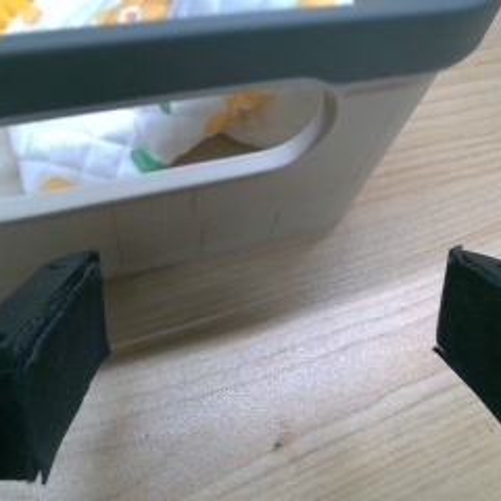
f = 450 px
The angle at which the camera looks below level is 56 degrees.
